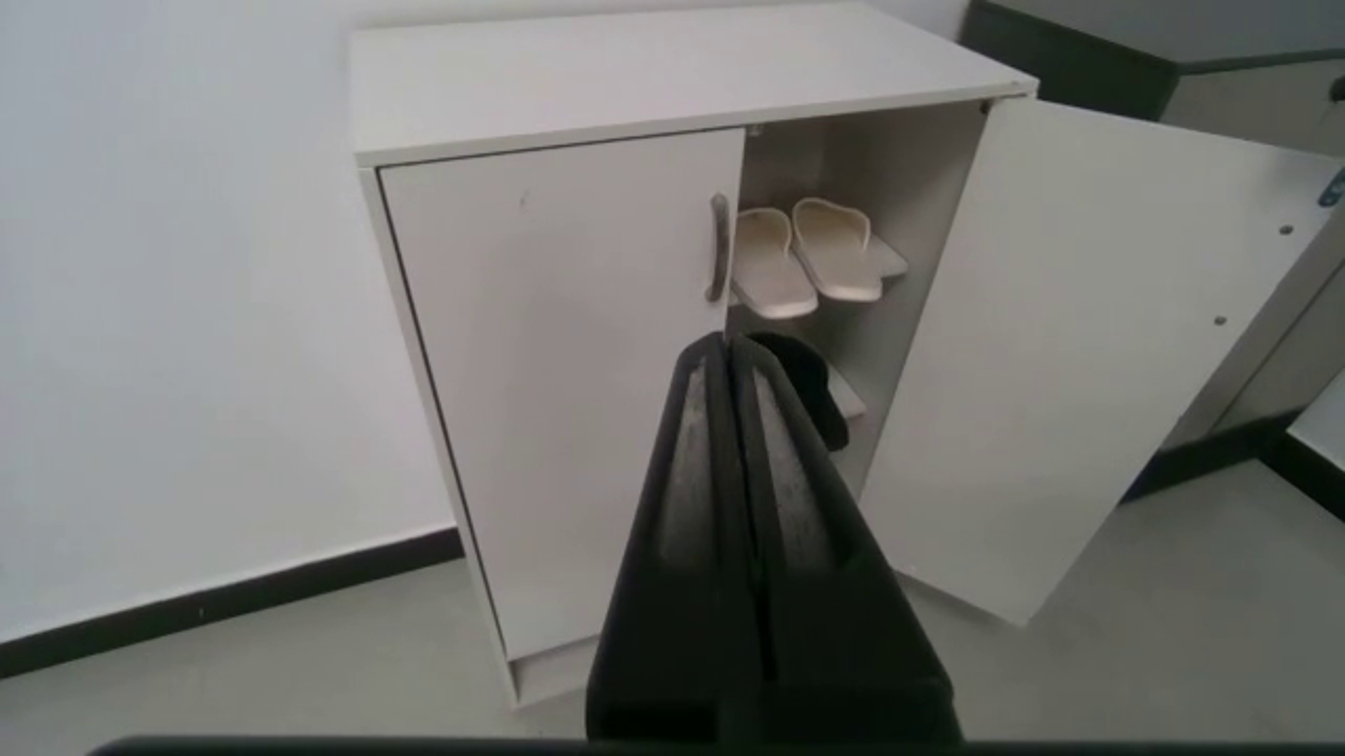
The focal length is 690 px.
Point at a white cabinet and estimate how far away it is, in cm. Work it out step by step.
Pixel: (629, 85)
Opposite edges: (416, 371), (1321, 225)
Span in pixels = √((1321 − 416)² + (371 − 225)²) = 917 px
Physical span ≈ 75.5 cm
Depth = focal length × physical span ÷ span in pixels = 690 × 75.5 ÷ 917 = 56.8 cm
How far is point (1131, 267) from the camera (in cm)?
64.4
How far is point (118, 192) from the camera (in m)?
0.71
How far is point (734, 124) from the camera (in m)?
0.53
